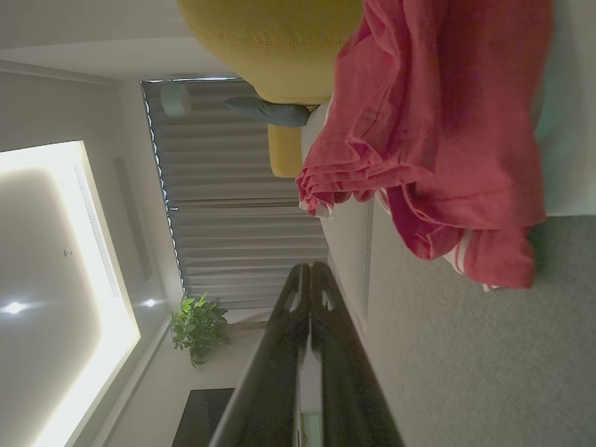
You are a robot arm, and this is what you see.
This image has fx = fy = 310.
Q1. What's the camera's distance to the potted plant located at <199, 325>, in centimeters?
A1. 350.2 cm

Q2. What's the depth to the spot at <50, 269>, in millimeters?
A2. 2486 mm

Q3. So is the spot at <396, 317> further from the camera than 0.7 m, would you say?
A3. no

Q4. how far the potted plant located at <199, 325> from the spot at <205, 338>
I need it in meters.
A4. 0.168 m

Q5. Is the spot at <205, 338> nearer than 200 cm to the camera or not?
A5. no

